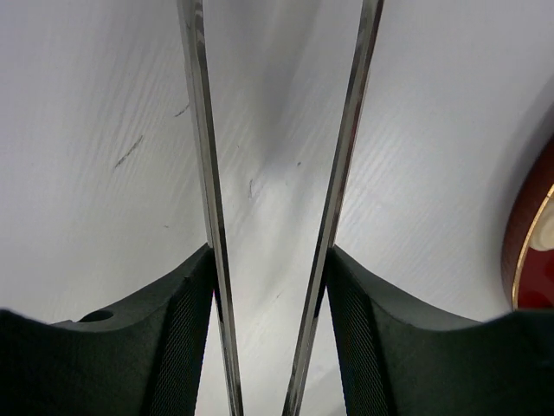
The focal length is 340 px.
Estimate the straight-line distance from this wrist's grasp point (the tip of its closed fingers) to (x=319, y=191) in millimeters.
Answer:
56

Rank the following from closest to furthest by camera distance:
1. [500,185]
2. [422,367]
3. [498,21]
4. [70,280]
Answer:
[422,367]
[498,21]
[500,185]
[70,280]

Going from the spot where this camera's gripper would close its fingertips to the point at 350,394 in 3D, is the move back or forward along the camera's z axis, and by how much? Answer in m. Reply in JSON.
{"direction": "back", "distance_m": 0.051}

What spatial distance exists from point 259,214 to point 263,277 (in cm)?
4.7

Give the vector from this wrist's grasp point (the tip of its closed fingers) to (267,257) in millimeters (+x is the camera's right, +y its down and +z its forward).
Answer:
(-3, 11, 61)

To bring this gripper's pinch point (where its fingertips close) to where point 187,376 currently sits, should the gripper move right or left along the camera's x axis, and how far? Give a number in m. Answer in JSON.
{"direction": "left", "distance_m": 0.022}

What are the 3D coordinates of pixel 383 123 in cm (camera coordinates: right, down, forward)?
(5.3, -4.3, 17.1)

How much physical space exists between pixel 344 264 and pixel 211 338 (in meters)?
0.161

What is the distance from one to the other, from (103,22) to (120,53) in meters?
0.013

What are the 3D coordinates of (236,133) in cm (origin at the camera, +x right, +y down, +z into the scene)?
(-2.1, -3.8, 17.1)

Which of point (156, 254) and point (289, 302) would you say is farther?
point (289, 302)

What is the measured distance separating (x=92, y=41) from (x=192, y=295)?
4.92 inches

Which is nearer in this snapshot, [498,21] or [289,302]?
[498,21]

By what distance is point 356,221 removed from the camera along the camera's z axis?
20.0 cm

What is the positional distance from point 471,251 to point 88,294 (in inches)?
9.74

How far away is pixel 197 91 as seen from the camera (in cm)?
16.1

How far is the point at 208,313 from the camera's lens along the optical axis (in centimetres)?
12.2

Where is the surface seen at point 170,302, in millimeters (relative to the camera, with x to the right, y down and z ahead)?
(-26, 23, 84)

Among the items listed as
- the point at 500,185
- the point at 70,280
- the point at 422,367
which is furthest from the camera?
the point at 70,280

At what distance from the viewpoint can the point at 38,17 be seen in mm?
143

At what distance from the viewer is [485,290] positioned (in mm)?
231

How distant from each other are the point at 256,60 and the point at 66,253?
158 millimetres

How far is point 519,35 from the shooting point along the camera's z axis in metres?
0.154

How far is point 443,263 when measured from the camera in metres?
0.218

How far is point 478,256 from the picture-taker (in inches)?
8.51

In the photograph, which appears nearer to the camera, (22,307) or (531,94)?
(531,94)

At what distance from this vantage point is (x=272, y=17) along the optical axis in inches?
5.77
